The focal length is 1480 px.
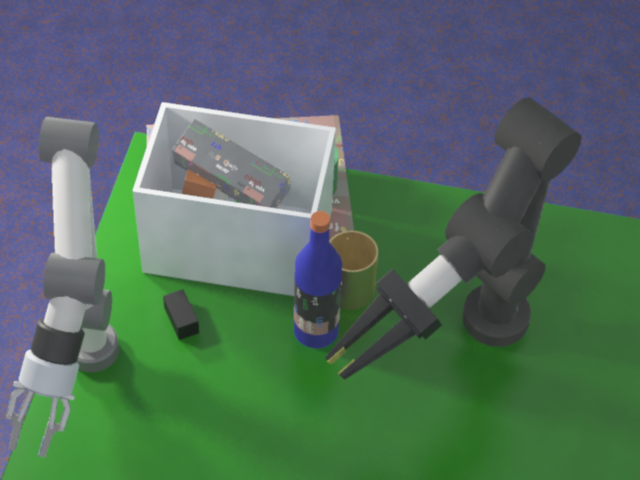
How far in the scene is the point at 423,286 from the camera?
2154mm

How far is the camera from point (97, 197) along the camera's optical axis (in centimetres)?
385.7

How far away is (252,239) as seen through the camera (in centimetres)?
244.4

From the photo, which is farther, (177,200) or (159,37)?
(159,37)

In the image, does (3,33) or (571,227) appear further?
(3,33)

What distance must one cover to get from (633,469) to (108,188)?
1.916 metres

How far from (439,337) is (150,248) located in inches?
20.20

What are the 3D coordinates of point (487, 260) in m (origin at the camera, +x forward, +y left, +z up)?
(2.138, -0.242, -0.030)

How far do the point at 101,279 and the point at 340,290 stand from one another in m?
0.477

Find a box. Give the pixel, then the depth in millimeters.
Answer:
[230, 167], 2427 millimeters

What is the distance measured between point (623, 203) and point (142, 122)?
130.7cm

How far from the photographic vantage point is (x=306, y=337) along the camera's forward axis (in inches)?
97.10

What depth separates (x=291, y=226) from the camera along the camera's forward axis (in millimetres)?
2399

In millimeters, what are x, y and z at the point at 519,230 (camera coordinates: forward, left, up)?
(2134, -288, 14)

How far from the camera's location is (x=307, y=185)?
2612 millimetres

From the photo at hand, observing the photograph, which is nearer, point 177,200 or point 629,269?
point 177,200

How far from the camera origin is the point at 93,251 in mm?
2268

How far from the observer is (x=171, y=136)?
2573mm
